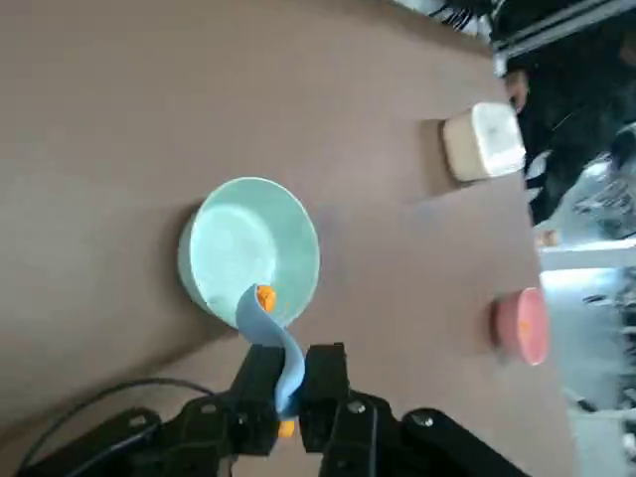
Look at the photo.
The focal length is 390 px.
what is distance of the green bowl @ (248, 254) to the camera
I need it in cm.
34 cm
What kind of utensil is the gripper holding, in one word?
Spoon
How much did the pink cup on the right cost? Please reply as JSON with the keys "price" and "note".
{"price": null, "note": "The photo doesn't show what the pink cup cost, so I can't tell."}
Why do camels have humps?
Camels store fat in their humps, which they can use for energy when food is scarce.
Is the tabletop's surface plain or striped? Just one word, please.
Plain
